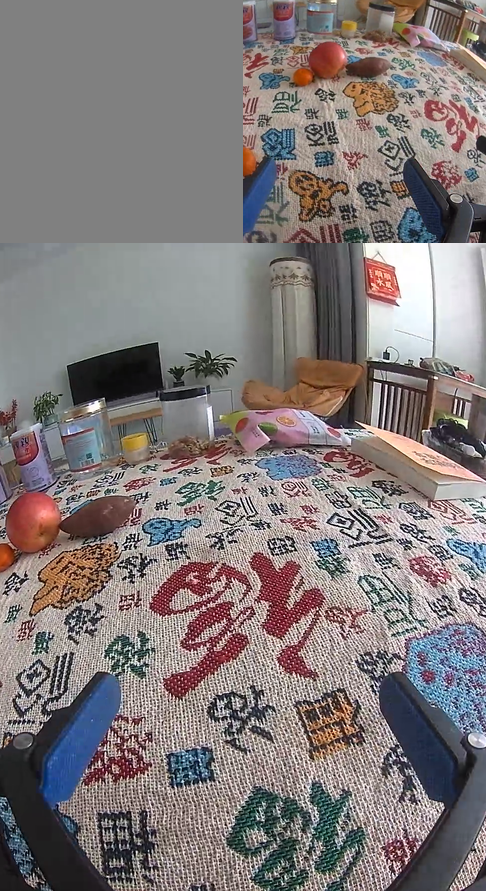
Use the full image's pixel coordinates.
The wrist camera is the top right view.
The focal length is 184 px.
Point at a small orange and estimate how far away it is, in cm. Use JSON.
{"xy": [303, 76], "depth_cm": 30.2}
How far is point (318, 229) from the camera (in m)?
0.144
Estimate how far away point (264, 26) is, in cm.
229.8
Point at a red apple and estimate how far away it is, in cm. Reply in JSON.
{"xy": [327, 59], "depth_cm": 30.1}
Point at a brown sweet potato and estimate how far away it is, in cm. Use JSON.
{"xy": [369, 67], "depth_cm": 33.5}
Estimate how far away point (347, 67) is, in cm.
34.0
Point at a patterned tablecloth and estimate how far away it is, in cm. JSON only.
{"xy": [371, 122], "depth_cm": 25.7}
